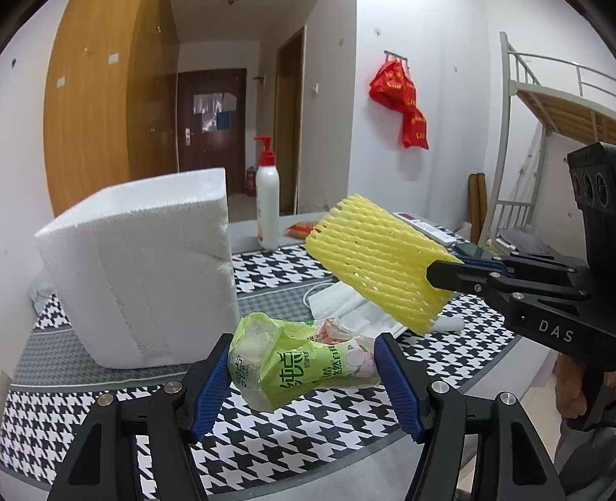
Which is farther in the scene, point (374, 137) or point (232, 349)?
point (374, 137)

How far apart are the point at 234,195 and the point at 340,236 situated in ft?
12.626

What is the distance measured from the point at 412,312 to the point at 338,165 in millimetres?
1532

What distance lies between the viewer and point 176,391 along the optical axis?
0.215 feet

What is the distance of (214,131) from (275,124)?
1.273m

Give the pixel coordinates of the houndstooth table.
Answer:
[53,422]

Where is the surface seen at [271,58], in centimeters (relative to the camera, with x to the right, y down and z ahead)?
(-43.7, -241.8, 244.2)

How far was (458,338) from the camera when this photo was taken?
0.844 ft

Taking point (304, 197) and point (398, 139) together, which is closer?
point (398, 139)

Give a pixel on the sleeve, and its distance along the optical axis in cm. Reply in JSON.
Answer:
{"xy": [377, 264], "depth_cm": 17.0}

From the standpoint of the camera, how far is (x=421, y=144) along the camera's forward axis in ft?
4.813

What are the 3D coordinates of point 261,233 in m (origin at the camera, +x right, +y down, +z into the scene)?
(-0.082, -0.030, 0.439)

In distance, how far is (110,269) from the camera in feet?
0.485

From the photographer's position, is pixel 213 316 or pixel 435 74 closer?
pixel 213 316

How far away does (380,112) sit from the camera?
1.353 metres

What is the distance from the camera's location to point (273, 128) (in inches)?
105.42

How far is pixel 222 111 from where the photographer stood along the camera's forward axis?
3.177 meters

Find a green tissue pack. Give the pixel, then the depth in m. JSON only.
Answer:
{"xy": [300, 364], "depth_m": 0.089}

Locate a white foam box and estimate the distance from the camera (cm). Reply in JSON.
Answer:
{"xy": [141, 280], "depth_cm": 16.2}

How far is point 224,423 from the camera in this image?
0.536 feet

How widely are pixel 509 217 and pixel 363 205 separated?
6.035 ft
